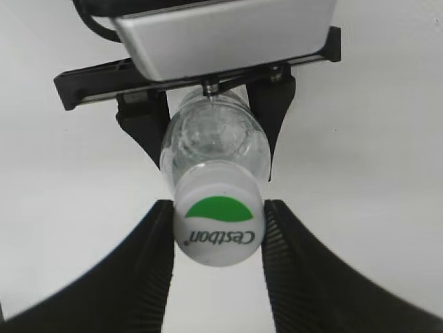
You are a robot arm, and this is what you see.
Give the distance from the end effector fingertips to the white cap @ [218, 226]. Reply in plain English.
1.1 centimeters.
